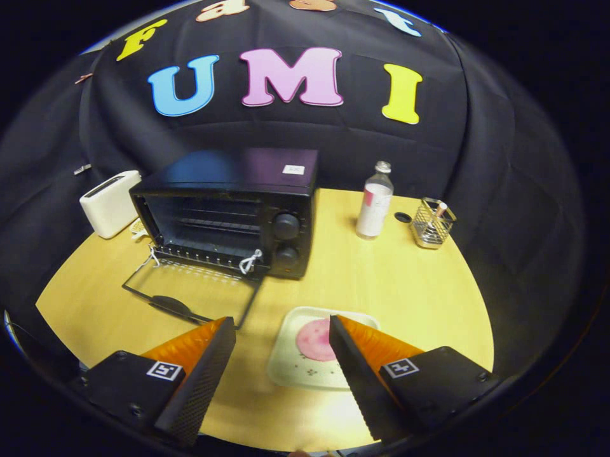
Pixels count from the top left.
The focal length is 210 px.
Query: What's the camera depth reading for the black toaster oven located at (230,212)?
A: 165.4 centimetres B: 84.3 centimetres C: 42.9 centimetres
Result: C
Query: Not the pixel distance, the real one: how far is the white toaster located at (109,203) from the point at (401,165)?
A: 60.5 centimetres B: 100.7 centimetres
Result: B
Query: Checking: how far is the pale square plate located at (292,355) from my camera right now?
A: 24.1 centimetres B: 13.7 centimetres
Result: A
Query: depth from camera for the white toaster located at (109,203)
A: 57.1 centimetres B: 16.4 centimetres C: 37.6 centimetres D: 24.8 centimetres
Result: C
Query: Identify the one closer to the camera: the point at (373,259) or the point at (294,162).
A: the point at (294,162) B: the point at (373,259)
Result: A
